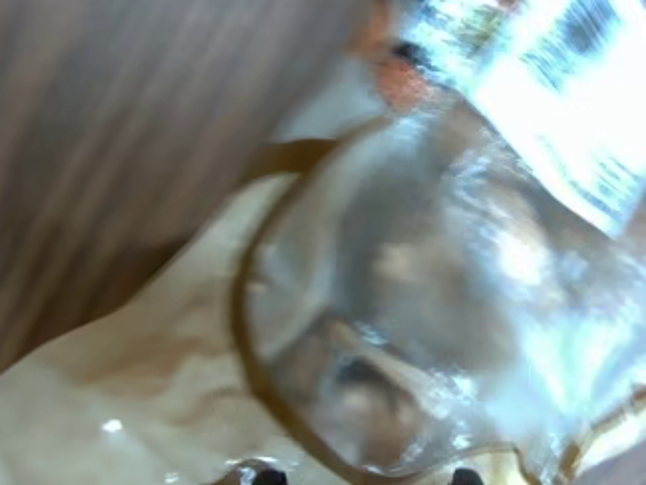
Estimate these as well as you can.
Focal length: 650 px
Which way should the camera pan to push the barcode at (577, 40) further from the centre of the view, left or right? Left.
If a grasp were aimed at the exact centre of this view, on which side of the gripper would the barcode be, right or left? Right.
